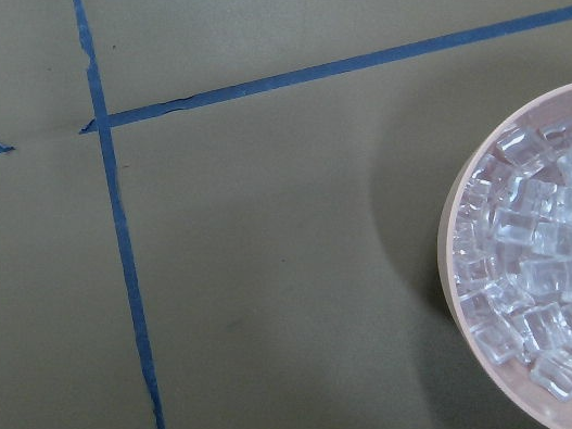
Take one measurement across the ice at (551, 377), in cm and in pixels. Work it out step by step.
True span ≈ 2.5 cm
Edge pixels: (551, 351), (551, 393)
Span in the image = 393 - 351 = 42 px
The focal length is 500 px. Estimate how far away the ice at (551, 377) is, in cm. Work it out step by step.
Distance from the camera = focal length × true span / span in the image = 500 × 2.5 / 42 = 29.8 cm
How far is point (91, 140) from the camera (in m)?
0.392
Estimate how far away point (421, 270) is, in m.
0.365
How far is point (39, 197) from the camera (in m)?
0.392
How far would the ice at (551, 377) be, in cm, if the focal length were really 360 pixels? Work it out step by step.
Distance from the camera = focal length × true span / span in the image = 360 × 2.5 / 42 = 21.4 cm
